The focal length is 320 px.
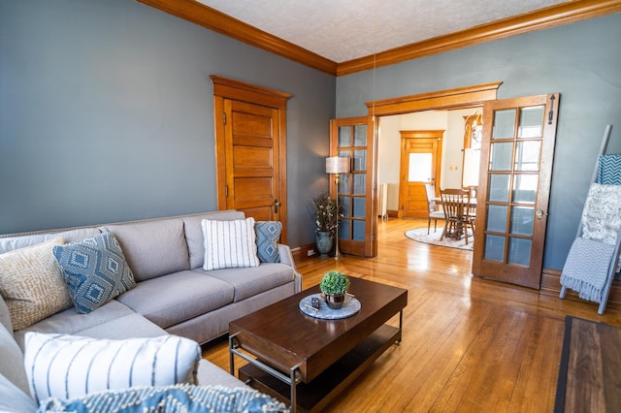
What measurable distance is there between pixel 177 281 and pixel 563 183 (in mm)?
4001

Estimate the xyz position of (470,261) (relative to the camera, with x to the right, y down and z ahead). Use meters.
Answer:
(2.37, 0.82, 4.74)

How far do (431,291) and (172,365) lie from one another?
3.33 metres

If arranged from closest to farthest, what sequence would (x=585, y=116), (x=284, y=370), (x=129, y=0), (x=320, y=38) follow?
(x=284, y=370) < (x=129, y=0) < (x=585, y=116) < (x=320, y=38)

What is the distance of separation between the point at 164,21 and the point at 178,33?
148 millimetres

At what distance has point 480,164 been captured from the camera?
3963 mm

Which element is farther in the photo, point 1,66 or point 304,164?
point 304,164

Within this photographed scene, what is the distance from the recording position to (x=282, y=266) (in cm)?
297

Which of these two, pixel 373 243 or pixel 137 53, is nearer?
pixel 137 53

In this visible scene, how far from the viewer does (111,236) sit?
7.34 feet

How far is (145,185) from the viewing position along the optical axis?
3023 mm

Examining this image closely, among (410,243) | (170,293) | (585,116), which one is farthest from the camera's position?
(410,243)

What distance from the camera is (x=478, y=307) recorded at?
315 centimetres

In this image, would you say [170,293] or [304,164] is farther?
[304,164]

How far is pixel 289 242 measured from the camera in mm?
4574

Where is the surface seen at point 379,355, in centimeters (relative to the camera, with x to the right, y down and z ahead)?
(46, 99, 212)

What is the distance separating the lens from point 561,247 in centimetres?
353

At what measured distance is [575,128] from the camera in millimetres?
3359

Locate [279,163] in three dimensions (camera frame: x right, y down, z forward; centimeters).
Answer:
(-42, -59, 433)

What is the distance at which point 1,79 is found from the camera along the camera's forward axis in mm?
2242

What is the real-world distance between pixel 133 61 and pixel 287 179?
2.25 m

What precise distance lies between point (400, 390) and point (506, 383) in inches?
27.6

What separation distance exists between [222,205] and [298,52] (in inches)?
91.6
